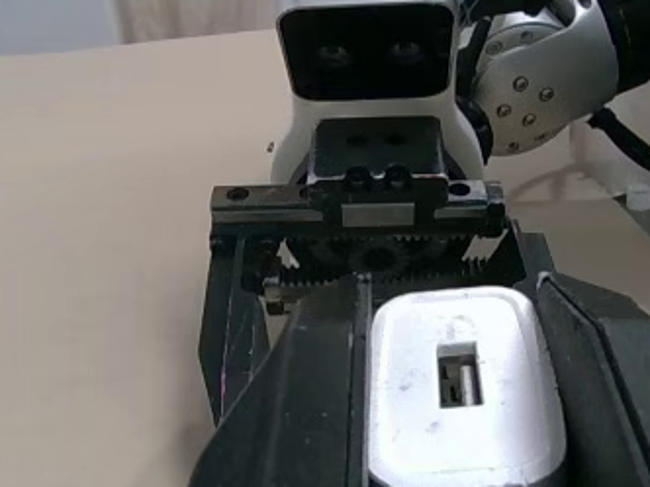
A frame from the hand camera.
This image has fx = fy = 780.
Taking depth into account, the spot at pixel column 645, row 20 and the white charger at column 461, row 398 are 225 mm apart.
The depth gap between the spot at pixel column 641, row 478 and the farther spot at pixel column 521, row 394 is 21 mm.
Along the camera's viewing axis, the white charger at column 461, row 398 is 85 mm out.
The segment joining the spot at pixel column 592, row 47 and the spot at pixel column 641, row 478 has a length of 229 mm.
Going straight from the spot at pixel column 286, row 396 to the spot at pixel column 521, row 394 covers 27 mm.
